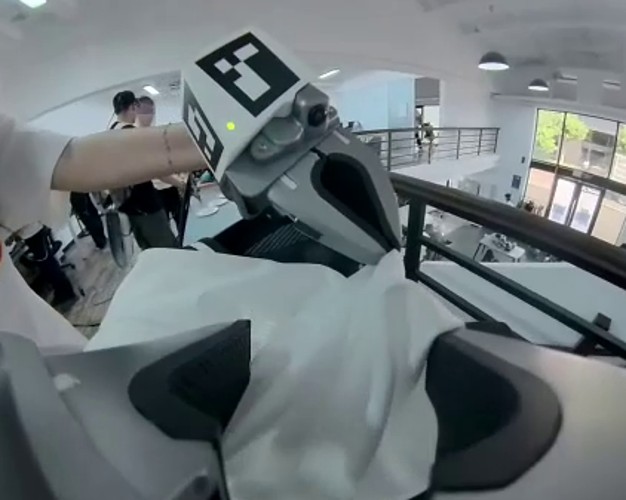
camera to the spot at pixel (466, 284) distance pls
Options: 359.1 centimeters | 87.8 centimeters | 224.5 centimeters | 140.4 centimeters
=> 224.5 centimeters
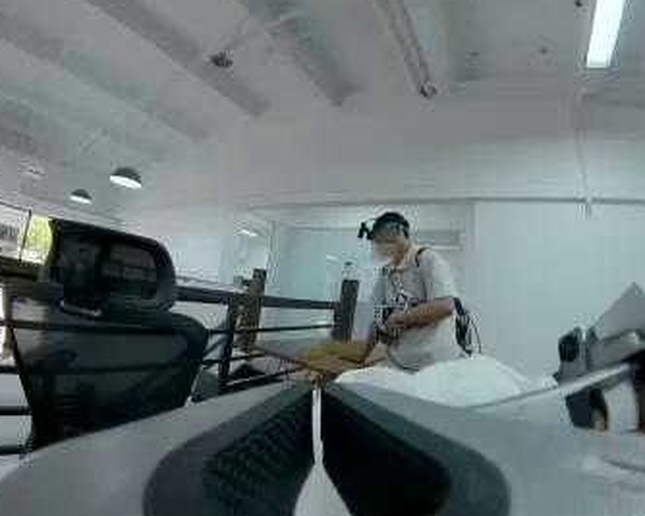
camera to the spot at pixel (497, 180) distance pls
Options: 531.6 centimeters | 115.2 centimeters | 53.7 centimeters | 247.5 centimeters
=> 247.5 centimeters
